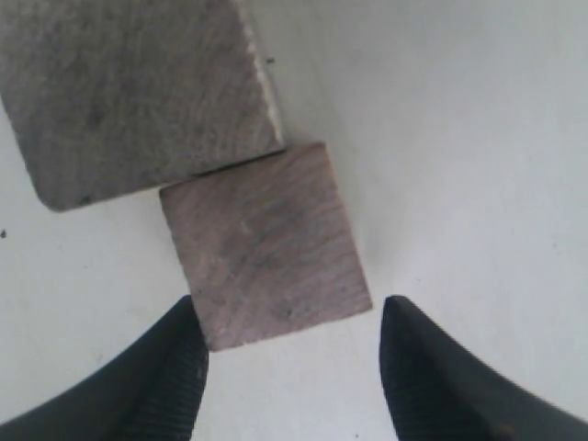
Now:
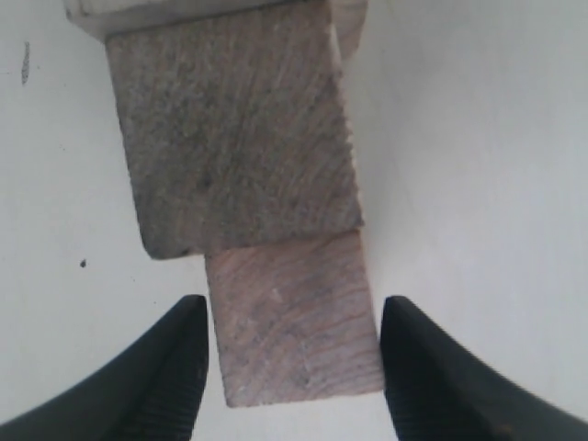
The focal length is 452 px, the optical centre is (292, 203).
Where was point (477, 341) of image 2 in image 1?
[424, 269]
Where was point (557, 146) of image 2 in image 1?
[490, 57]
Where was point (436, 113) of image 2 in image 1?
[362, 33]
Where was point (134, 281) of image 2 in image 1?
[63, 248]
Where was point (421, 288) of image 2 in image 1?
[363, 222]
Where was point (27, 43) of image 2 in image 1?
out of view
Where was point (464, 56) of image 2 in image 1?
out of view
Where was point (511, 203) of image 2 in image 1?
[447, 123]
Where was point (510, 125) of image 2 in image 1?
[440, 38]
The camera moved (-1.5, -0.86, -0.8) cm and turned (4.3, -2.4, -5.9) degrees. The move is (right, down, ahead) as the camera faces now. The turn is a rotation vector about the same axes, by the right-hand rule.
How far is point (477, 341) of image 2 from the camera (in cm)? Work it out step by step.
Same point in image 1: (424, 269)
Lens distortion: small
Corrected for the turn = (424, 269) rotated by (-4.3, 2.4, 5.9) degrees = (437, 320)
Disparity in x = 437 - 477 = -40 px
Pixels from centre = 437 - 292 = 145 px
Depth = (focal length × move right - pixels from centre × move ahead) / disparity = (452 × (-1.5) - 145 × (-0.8)) / (-40) = (-678 - (-116)) / (-40) = -562 / (-40) = 14.1 cm
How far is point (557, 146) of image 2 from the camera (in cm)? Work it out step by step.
Same point in image 1: (490, 57)
Lens distortion: small
Corrected for the turn = (490, 57) rotated by (-4.3, 2.4, 5.9) degrees = (521, 113)
Disparity in x = 521 - 557 = -36 px
Pixels from centre = 521 - 292 = 229 px
Depth = (focal length × move right - pixels from centre × move ahead) / disparity = (452 × (-1.5) - 229 × (-0.8)) / (-36) = (-678 - (-183.2)) / (-36) = -494.8 / (-36) = 13.7 cm
